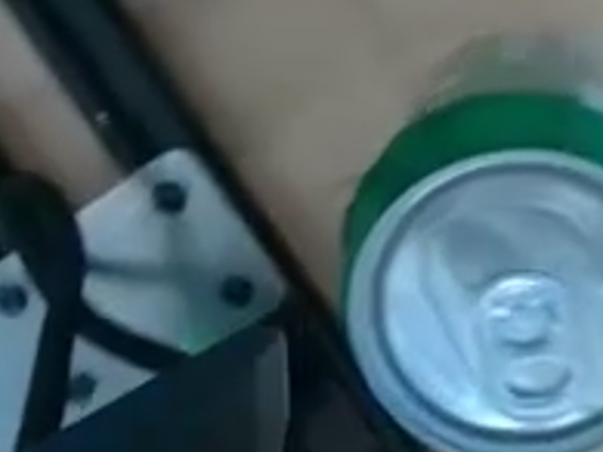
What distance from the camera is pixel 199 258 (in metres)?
0.277

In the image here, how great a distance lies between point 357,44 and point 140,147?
6.4 cm

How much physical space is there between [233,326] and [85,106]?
0.229 ft

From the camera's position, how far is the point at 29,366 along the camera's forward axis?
0.300m

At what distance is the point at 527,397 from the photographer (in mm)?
159

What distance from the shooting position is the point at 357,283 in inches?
6.42

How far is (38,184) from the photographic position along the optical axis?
0.294 metres

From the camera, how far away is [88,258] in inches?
11.11

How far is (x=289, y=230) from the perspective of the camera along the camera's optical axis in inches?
11.70

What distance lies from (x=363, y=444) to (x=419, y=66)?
10.3 cm

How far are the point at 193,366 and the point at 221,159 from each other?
0.631ft

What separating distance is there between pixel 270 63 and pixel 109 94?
4.3cm

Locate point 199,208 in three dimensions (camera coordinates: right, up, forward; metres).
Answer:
(-0.026, 0.005, 0.273)

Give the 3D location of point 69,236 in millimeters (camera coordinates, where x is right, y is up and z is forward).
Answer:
(-59, -3, 280)

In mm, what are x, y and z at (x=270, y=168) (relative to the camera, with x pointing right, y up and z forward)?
(-8, 17, 293)

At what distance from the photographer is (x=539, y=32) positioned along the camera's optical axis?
26.4cm

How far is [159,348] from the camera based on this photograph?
10.99 inches

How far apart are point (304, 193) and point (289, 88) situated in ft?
0.100
